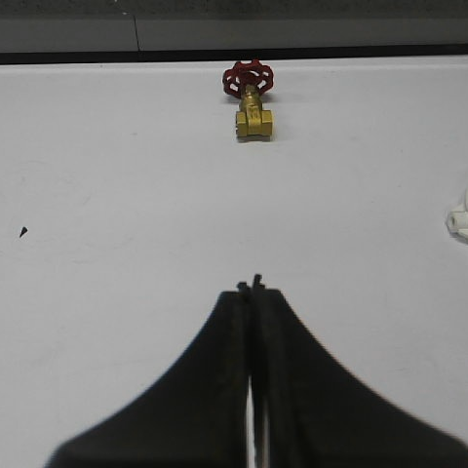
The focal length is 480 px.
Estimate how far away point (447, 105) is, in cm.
50.7
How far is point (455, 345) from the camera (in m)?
0.34
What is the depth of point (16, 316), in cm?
34.1
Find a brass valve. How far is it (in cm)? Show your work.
Pixel: (248, 82)
Opposite edges: (248, 63), (248, 136)
Apparent span = 136 − 63 = 73 px
Physical span ≈ 7.3 cm
Distance from the camera = focal length × physical span ÷ apparent span = 480 × 7.3 ÷ 73 = 48.0 cm
